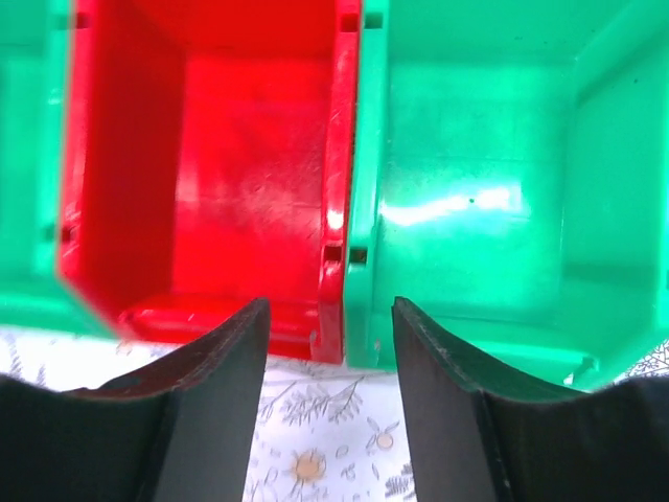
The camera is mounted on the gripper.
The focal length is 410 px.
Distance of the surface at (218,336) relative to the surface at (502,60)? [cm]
about 20.1 cm
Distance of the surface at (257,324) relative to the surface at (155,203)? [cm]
about 13.8 cm
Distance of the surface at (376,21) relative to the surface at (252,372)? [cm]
about 13.6 cm
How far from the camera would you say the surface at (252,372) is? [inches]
about 4.6 in
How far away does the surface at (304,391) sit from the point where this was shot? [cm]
about 24.0 cm
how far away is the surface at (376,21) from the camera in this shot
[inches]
about 6.2 in
